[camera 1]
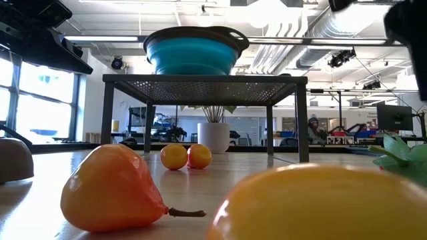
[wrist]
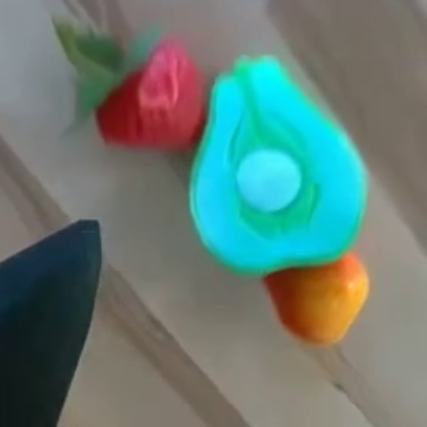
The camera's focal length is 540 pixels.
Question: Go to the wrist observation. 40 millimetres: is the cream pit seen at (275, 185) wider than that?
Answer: no

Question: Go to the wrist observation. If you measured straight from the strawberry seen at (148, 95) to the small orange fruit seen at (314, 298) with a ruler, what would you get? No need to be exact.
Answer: about 73 millimetres

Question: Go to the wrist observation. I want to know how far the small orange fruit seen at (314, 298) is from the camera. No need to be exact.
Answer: about 152 millimetres

